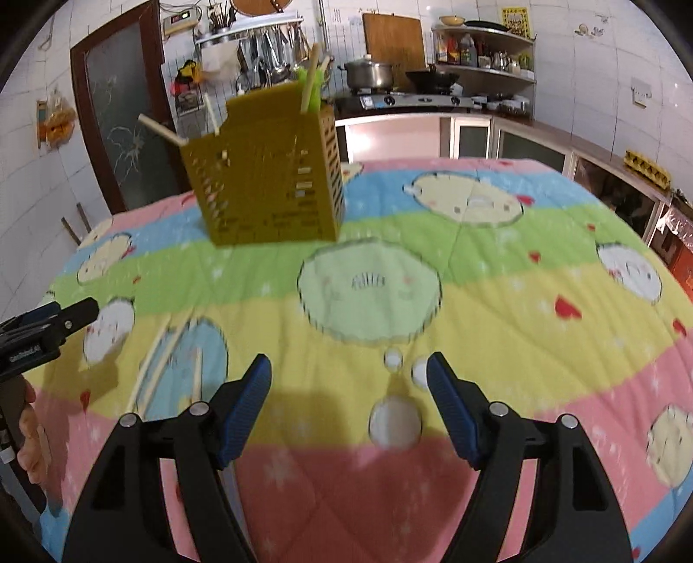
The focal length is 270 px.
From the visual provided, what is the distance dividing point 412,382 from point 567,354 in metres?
0.12

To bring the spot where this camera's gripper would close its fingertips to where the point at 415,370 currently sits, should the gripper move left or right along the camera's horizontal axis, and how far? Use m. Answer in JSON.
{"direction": "right", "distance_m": 0.040}

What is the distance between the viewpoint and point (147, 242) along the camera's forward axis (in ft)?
1.07

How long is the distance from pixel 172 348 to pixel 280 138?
0.655 feet

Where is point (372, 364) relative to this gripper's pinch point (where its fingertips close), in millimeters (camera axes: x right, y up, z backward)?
(14, -13, -31)

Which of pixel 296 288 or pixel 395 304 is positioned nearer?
pixel 395 304

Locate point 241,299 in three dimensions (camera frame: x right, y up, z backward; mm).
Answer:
(-91, -12, -215)

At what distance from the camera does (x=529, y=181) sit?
1.063 feet

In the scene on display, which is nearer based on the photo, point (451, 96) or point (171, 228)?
point (171, 228)

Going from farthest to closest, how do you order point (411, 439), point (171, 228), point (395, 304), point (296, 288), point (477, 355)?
point (171, 228) → point (296, 288) → point (395, 304) → point (477, 355) → point (411, 439)

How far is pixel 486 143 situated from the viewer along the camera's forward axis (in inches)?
50.09

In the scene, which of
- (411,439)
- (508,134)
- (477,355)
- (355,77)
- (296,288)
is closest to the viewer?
(411,439)

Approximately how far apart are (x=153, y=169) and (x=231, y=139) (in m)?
1.58

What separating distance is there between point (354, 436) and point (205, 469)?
9.6cm

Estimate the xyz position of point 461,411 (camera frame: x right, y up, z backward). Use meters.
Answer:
(0.037, -0.042, -0.074)

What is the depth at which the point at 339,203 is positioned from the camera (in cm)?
27.6

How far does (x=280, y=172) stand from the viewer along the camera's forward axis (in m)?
0.22

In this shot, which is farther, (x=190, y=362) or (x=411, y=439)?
(x=190, y=362)

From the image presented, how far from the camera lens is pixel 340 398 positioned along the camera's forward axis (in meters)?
0.14

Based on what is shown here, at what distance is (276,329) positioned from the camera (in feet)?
0.61

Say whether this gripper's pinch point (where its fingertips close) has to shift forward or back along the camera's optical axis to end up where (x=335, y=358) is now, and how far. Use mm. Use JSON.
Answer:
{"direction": "forward", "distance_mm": 37}

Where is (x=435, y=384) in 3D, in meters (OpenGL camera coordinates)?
(0.037, -0.041, -0.101)

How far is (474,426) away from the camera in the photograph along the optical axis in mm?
66

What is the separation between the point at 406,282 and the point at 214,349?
157 millimetres

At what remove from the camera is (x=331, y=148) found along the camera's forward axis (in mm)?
236

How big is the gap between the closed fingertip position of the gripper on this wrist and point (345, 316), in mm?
62
